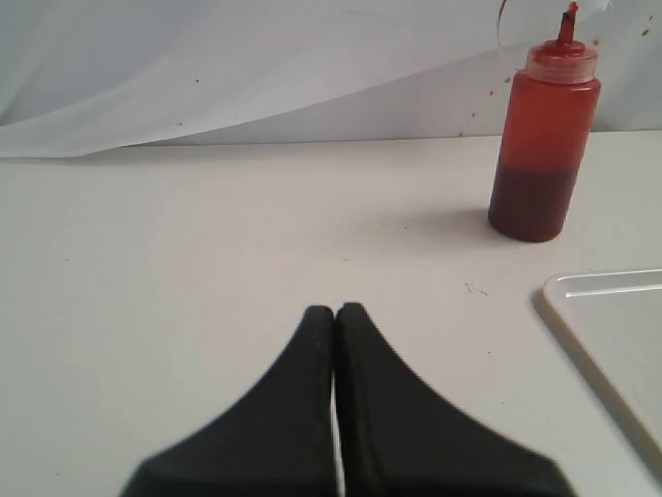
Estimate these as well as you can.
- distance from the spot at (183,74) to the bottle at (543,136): 42.1 cm
